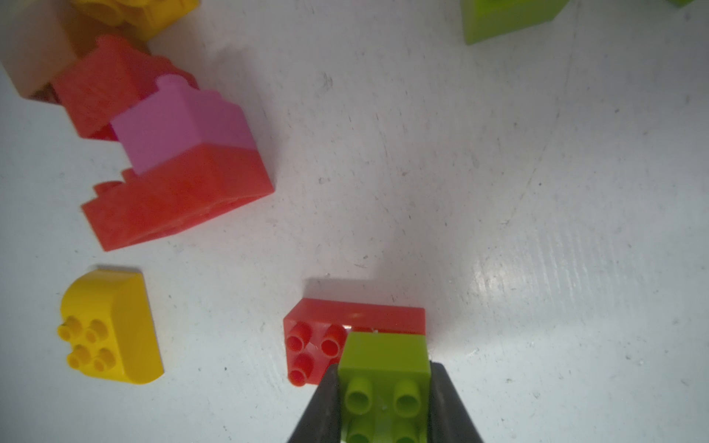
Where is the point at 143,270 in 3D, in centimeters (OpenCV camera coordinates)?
(-12.5, 2.2, 13.8)

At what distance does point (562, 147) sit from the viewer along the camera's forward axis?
94mm

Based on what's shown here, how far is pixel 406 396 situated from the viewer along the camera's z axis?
0.078m

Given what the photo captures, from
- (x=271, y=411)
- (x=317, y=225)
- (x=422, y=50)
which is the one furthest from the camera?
(x=271, y=411)

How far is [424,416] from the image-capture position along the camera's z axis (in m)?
0.079

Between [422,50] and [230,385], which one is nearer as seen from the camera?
[422,50]

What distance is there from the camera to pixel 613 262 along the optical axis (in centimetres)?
10.0

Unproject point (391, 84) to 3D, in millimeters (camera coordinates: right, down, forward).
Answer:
(9, -53, 98)

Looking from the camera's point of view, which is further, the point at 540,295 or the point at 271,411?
the point at 271,411

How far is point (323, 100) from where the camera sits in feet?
0.335

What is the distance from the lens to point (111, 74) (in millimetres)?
84

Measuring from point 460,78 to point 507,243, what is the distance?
64 millimetres

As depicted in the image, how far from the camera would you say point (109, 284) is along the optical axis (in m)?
0.128

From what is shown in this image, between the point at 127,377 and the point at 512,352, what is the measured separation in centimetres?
19.7

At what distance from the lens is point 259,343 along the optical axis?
0.137 m

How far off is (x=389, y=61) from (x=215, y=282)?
0.131 metres

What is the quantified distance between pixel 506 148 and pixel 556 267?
0.051m

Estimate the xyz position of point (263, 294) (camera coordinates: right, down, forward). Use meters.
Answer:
(-0.055, 0.032, 0.128)

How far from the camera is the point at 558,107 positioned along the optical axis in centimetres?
9.1

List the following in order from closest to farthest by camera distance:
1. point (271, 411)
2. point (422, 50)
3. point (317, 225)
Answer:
point (422, 50) → point (317, 225) → point (271, 411)

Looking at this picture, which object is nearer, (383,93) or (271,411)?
(383,93)

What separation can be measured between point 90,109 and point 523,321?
186 mm

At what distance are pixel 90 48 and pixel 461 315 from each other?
0.572 feet
